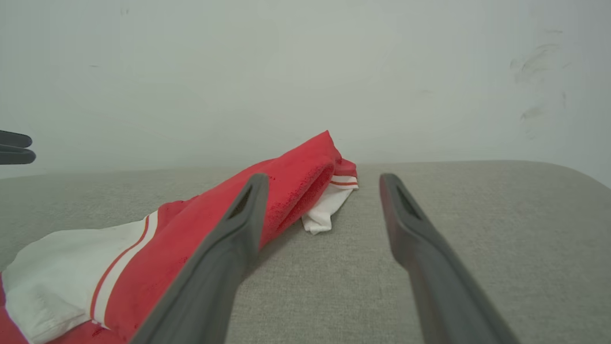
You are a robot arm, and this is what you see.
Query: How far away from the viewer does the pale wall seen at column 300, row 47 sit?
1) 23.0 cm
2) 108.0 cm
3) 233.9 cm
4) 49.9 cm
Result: 4
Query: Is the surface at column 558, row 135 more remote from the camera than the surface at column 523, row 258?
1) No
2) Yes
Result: 2
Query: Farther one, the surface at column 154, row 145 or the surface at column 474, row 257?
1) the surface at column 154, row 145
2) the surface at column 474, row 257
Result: 1
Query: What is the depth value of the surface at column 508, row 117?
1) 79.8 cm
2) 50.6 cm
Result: 2
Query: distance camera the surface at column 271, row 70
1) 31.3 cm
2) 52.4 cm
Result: 2
